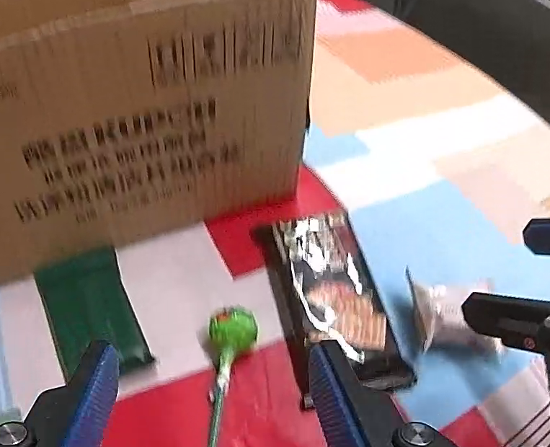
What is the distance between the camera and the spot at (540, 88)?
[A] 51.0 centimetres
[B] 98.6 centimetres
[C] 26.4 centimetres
A
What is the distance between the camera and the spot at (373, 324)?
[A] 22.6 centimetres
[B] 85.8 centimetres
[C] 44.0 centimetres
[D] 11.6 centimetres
A
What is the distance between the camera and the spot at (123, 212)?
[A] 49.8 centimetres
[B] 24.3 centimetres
B
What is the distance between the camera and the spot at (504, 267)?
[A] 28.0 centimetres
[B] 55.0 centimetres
A
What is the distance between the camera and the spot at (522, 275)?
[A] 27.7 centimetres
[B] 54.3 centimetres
A
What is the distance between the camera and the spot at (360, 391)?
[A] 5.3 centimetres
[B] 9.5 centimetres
B
